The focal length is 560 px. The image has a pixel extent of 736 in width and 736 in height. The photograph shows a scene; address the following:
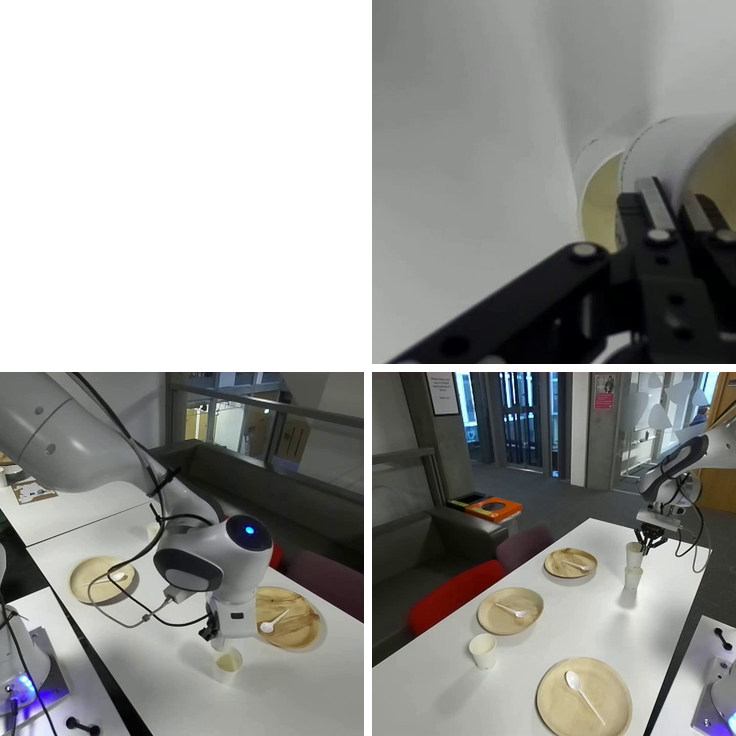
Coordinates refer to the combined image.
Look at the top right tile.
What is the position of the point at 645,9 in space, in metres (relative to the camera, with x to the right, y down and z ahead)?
(0.059, -0.112, 0.354)

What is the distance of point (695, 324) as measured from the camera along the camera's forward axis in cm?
9.3

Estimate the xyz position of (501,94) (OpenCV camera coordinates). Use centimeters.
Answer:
(-3.4, -5.6, 35.6)

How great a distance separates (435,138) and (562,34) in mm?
105

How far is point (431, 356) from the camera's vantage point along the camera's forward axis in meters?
0.090

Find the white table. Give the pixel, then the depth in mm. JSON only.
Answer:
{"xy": [400, 182], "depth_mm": 363}

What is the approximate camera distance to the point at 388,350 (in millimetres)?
393

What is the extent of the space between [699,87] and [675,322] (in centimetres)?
30.1

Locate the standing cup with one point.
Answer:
[602,200]

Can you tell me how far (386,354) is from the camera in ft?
1.291

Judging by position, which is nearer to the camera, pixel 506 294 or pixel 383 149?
pixel 506 294

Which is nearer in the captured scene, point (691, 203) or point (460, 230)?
point (691, 203)

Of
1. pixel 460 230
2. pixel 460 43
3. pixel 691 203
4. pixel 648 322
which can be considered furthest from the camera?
pixel 460 230

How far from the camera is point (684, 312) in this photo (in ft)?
0.316

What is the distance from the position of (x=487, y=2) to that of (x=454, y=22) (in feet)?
0.079

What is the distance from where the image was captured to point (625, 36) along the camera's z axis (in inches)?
14.04

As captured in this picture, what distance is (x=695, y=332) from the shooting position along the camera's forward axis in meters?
0.092

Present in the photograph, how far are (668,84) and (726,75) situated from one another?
41 millimetres

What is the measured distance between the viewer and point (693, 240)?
136 millimetres
